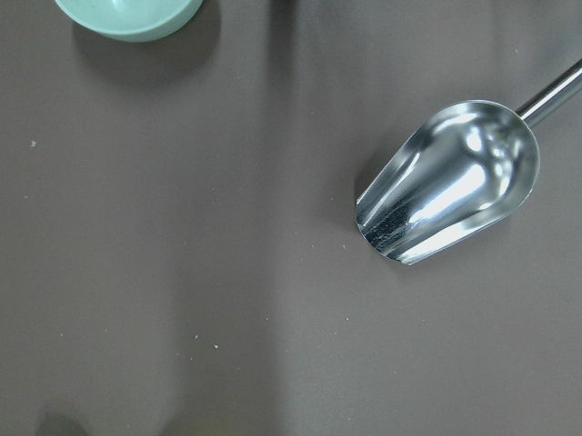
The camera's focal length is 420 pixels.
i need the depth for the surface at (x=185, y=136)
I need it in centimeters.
37.2 centimeters.
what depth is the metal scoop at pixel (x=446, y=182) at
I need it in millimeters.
336 millimeters.
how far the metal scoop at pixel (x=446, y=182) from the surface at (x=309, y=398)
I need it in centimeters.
21.5 centimeters.
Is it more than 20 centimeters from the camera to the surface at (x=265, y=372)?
Yes.
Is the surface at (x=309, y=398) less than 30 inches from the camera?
Yes.
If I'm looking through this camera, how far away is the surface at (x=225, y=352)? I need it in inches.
14.4 inches.
